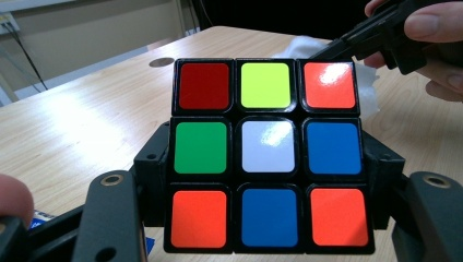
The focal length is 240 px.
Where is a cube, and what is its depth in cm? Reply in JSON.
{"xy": [268, 156], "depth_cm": 7.5}
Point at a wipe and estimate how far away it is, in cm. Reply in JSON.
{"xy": [305, 46], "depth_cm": 22.0}
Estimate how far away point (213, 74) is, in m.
0.080
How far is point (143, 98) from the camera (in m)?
0.345
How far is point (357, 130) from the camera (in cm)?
7.5
